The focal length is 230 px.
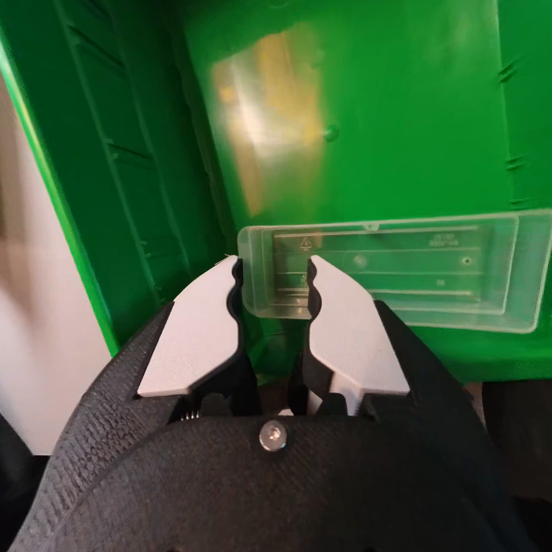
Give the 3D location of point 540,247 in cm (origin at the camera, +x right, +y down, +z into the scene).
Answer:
(12.4, -1.4, 10.9)

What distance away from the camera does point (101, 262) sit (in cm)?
9.4

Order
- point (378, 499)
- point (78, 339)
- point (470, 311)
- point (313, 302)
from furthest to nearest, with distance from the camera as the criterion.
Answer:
point (78, 339)
point (470, 311)
point (313, 302)
point (378, 499)

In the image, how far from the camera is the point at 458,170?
0.137 m

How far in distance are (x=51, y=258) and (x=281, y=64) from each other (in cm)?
25.5

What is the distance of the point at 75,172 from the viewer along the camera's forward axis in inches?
3.58

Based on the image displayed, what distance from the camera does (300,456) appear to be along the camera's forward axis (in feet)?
0.151

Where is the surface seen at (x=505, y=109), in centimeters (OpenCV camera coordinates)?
(12.5, -9.1, 12.6)

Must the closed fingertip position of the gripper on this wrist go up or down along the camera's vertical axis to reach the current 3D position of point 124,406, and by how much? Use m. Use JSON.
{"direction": "down", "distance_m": 0.043}

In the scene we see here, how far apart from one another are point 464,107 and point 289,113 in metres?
0.100

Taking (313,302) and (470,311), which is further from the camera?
(470,311)

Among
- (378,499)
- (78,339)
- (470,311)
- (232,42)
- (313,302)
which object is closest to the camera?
(378,499)

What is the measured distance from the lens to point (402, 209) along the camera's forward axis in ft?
0.484

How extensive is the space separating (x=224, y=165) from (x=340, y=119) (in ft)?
0.273

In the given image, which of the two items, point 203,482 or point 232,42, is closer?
point 203,482

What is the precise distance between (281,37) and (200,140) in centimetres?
8.1

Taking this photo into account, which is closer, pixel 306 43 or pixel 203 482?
pixel 203 482

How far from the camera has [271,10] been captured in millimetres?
142

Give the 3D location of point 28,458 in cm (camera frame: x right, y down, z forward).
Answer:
(-30.7, 22.6, 28.7)

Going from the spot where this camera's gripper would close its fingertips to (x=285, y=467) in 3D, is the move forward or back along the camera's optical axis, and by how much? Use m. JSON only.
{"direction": "back", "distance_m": 0.099}

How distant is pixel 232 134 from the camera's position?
16.2 centimetres

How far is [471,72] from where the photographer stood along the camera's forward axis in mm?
127

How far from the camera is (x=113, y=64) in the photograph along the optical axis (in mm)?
114

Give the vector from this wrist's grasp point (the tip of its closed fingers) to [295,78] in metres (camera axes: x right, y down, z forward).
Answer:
(0.013, -0.116, 0.003)

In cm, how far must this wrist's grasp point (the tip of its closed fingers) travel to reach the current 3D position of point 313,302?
4.9

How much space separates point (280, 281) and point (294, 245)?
2.7cm

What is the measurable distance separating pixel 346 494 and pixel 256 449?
0.059 ft
